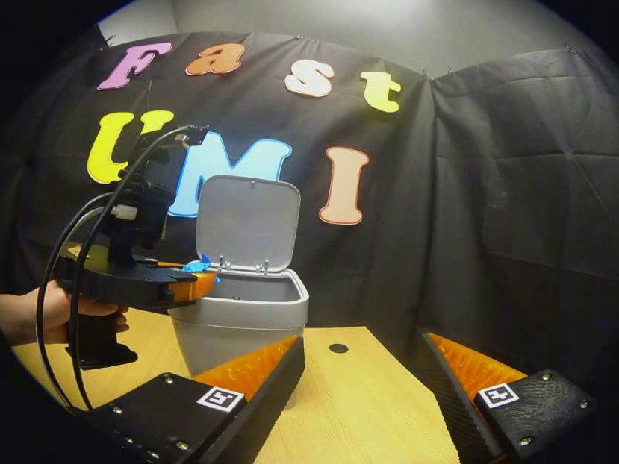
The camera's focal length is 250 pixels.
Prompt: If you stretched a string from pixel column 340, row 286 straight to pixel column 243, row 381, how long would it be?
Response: about 0.747 m

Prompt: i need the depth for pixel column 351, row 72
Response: about 0.775 m

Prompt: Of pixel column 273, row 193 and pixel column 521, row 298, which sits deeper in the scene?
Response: pixel column 521, row 298

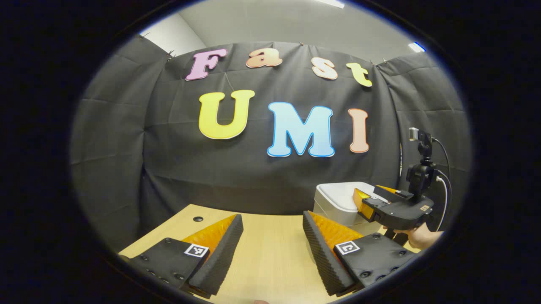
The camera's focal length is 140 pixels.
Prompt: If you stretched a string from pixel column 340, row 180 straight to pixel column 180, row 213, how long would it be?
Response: about 1.019 m

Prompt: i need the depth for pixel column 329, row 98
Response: about 0.759 m

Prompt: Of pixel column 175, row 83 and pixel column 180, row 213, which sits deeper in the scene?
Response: pixel column 175, row 83

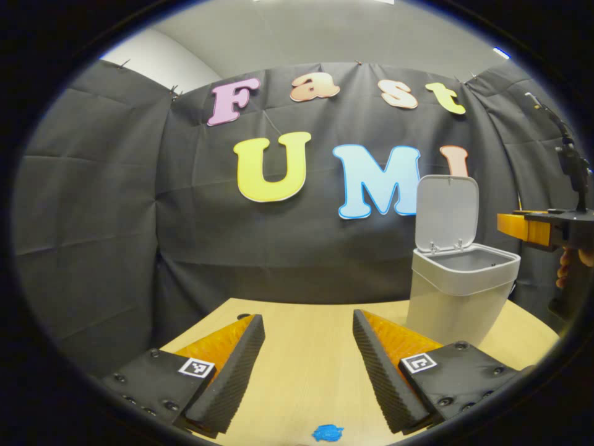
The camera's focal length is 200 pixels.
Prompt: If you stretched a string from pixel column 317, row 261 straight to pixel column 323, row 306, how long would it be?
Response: about 0.215 m

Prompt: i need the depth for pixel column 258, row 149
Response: about 0.834 m

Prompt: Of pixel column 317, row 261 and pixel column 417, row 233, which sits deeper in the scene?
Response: pixel column 317, row 261

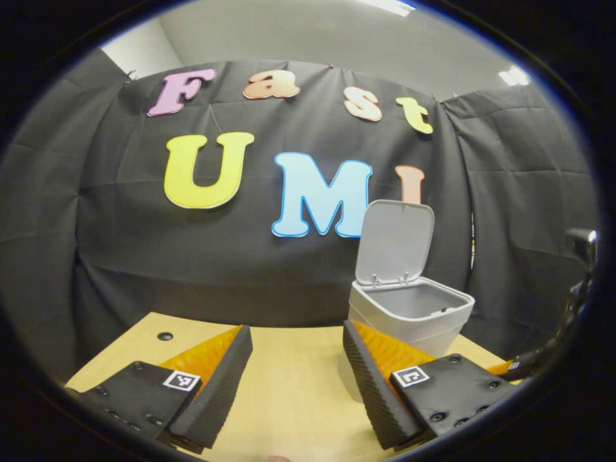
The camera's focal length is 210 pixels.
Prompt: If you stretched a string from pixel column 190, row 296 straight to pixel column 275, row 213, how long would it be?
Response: about 0.484 m

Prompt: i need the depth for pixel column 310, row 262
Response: about 0.743 m

